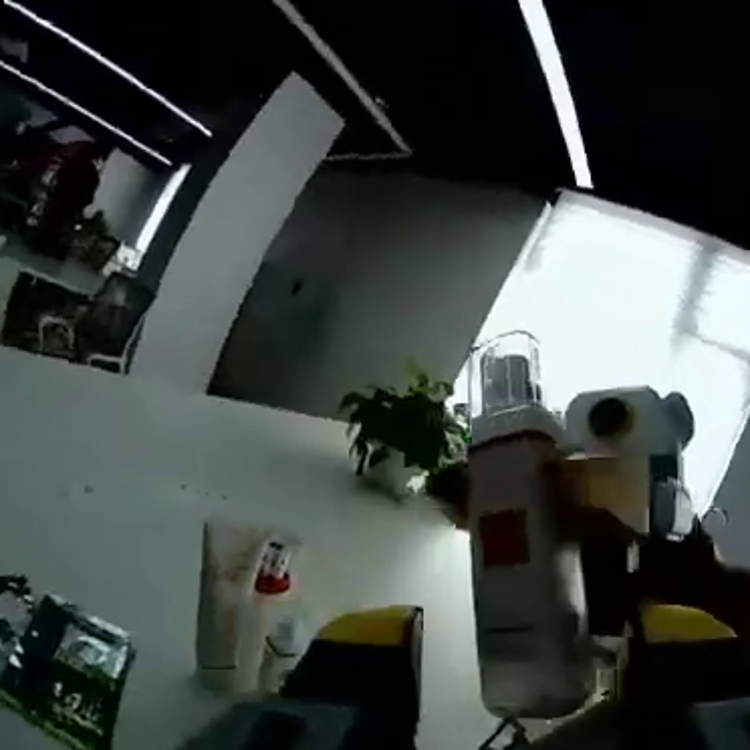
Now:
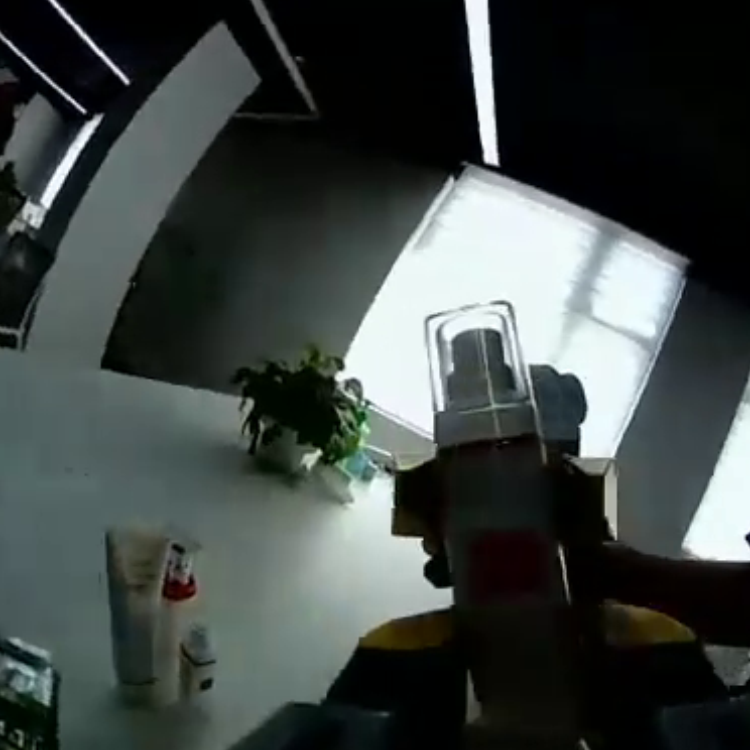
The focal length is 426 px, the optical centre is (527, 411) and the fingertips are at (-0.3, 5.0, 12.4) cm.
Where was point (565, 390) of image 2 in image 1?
[665, 408]
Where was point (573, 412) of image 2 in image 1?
[672, 430]
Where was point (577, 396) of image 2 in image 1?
[681, 414]
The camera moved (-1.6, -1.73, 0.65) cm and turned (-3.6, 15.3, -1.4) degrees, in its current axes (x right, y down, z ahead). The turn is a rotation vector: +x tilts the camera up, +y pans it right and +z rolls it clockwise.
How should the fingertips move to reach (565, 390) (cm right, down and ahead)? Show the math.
Match in image 1: (665, 408)
Lens distortion: too large to triangulate
Depth ≈ 25.3 cm
Right of the camera = (x − centre x) × depth ÷ focal length = (565 − 527) × 25.3 ÷ 426 = 2.3 cm
Down from the camera = (y − centre y) × depth ÷ focal length = (390 − 411) × 25.3 ÷ 426 = -1.2 cm
Offset = (right, down, depth) − fingertips = (2.3, -1.2, 25.3) − (-0.3, 5.0, 12.4) = (2.6, -6.2, 12.9) cm
Between the fingers? no
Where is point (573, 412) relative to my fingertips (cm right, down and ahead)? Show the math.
Match in image 1: (672, 430)
Lens distortion: too large to triangulate
Depth ≈ 24.4 cm
Right of the camera = (x − centre x) × depth ÷ focal length = (573 − 527) × 24.4 ÷ 426 = 2.6 cm
Down from the camera = (y − centre y) × depth ÷ focal length = (412 − 411) × 24.4 ÷ 426 = 0.1 cm
Offset = (right, down, depth) − fingertips = (2.6, 0.1, 24.4) − (-0.3, 5.0, 12.4) = (2.9, -4.9, 12.0) cm
Between the fingers? no
